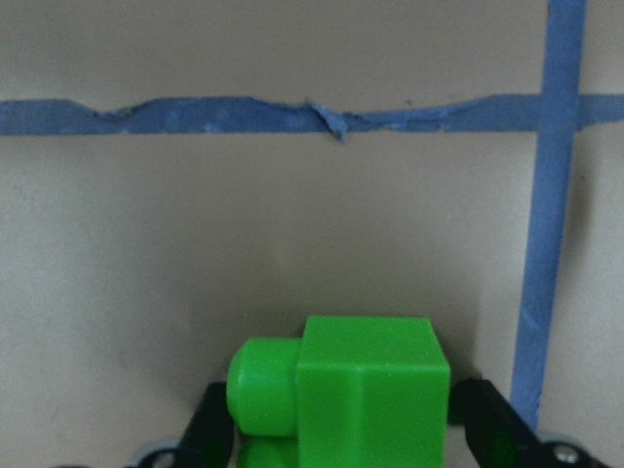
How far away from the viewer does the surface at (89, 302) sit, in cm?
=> Looks like 14.6 cm.
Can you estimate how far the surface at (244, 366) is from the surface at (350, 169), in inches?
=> Best guess: 2.5 in.
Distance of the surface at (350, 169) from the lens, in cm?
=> 13.2 cm or so.
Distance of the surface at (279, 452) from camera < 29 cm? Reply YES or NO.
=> YES.
